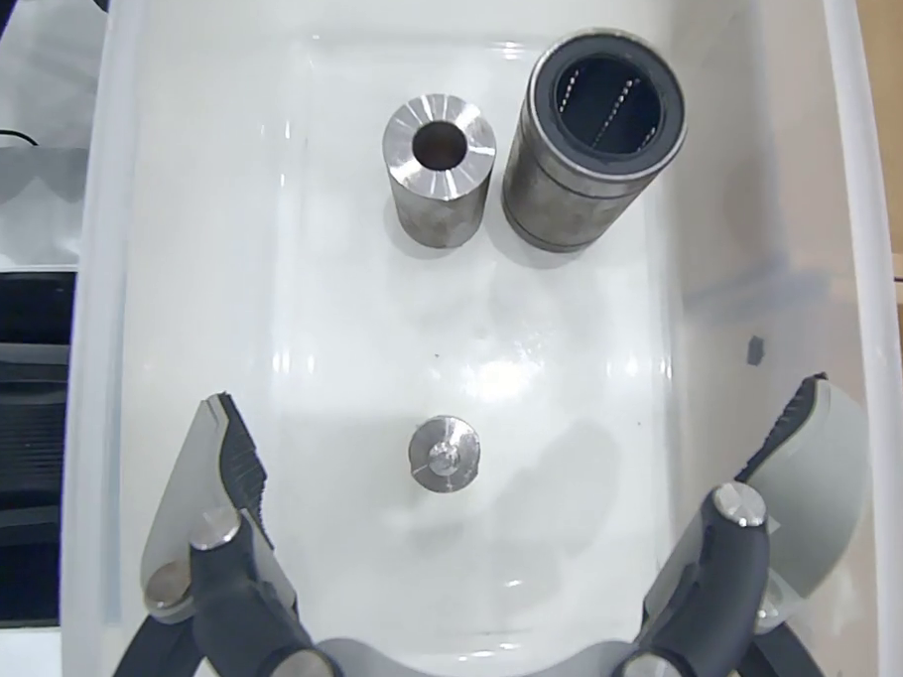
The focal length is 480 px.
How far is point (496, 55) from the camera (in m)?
0.217
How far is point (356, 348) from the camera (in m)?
0.199
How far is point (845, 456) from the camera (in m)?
0.083
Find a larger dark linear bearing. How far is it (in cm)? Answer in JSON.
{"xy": [605, 111], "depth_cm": 16.4}
